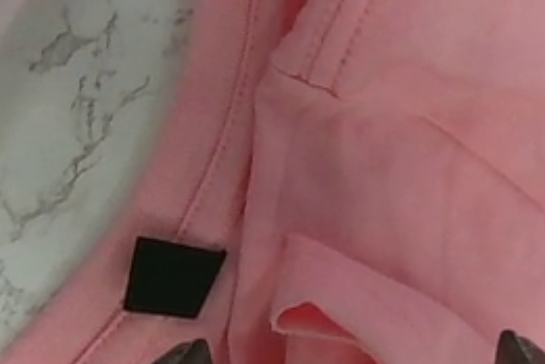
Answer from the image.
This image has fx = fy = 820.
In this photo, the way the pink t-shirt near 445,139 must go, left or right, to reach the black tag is left.
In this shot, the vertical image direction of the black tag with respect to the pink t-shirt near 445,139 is down.
